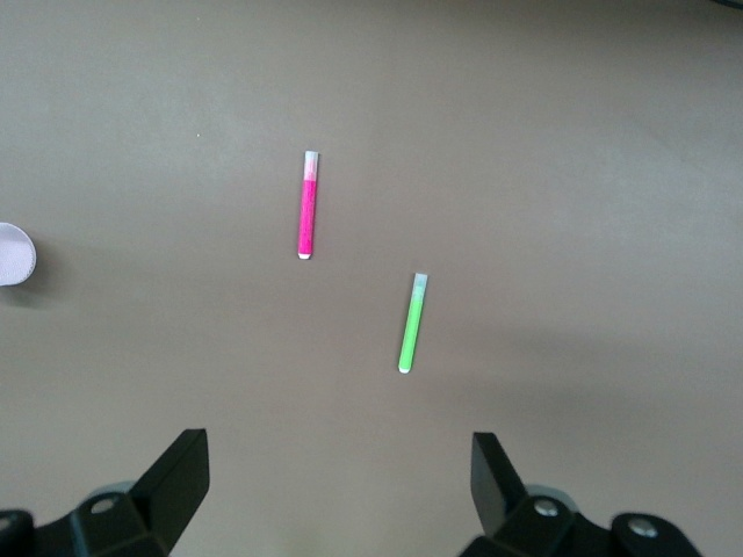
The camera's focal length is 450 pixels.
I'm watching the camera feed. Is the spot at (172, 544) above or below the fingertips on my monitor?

below

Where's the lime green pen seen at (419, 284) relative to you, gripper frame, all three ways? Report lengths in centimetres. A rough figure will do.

7 cm to the right, 1 cm up and 42 cm forward

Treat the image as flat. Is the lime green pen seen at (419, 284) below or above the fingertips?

above

